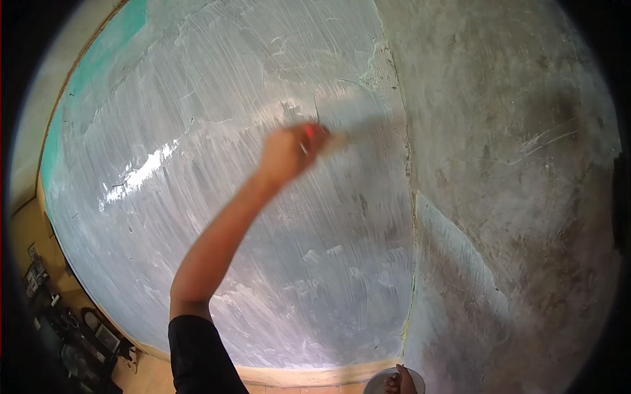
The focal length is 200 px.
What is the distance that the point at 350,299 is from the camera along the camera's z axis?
0.63 meters

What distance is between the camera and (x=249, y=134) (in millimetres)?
414

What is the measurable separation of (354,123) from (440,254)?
14.10 inches

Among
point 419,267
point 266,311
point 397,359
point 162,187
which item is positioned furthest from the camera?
point 397,359

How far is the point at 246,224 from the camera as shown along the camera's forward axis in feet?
0.95

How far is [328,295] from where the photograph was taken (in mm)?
622

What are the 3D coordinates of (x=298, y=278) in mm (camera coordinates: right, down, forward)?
(-63, 230, 586)

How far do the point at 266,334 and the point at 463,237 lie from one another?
0.82m

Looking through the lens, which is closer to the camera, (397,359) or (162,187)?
(162,187)

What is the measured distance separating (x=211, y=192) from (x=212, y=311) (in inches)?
20.94

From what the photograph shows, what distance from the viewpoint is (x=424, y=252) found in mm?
492

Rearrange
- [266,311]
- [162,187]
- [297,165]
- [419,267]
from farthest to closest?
[266,311]
[419,267]
[162,187]
[297,165]

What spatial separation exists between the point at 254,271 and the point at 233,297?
17.9 cm

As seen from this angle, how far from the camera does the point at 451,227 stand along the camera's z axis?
13.11 inches

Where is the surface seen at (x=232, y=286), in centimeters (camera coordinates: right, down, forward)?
(-29.2, 28.1, 60.1)

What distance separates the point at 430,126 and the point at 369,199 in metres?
0.23

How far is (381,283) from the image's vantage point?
0.60 meters

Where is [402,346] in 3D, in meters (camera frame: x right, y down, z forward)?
(0.442, 0.759, 0.806)

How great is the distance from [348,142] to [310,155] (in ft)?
0.53

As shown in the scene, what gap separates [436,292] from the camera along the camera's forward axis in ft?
1.42

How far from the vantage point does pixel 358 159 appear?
0.45 m

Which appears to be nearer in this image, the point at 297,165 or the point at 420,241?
the point at 297,165
